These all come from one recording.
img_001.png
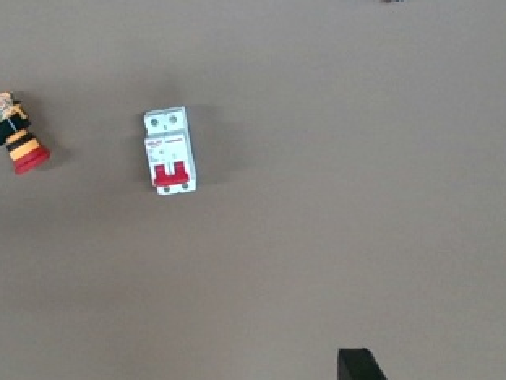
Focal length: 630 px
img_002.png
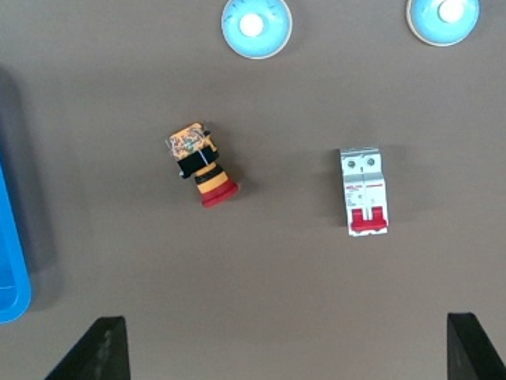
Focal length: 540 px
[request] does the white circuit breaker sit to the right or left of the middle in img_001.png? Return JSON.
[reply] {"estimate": "left"}
